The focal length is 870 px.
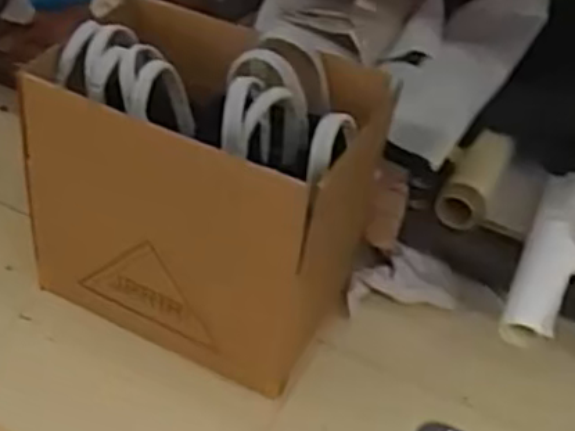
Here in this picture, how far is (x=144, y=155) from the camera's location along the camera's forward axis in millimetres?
1513

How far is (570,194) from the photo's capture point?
6.339ft

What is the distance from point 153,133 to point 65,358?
0.603m

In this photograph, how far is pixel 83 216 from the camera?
1665mm

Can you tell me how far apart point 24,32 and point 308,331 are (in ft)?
3.511

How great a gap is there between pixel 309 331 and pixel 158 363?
34.6 cm

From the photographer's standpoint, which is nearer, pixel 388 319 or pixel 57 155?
pixel 57 155

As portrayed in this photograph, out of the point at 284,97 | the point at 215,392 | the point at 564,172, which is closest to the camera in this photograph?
the point at 284,97

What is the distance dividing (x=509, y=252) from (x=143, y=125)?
854mm

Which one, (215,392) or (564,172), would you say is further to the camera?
(564,172)

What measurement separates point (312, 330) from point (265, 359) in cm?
23.4

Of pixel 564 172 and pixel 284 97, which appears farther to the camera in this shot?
pixel 564 172

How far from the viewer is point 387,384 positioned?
6.154ft

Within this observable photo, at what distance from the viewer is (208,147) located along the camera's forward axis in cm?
141.9

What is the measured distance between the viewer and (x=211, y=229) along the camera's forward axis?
1.550 m

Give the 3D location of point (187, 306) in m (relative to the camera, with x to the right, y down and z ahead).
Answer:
(-0.195, 0.178, 1.692)

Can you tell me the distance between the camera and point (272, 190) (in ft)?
4.693

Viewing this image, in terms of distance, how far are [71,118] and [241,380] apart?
0.626m

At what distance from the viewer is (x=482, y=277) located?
77.16 inches

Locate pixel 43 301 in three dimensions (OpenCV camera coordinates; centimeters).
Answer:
(-52.3, 18.5, 183.1)

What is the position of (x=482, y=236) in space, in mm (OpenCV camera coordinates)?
(410, 42, 1887)

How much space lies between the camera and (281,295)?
1.575m

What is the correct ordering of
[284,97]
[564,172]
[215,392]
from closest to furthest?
1. [284,97]
2. [215,392]
3. [564,172]
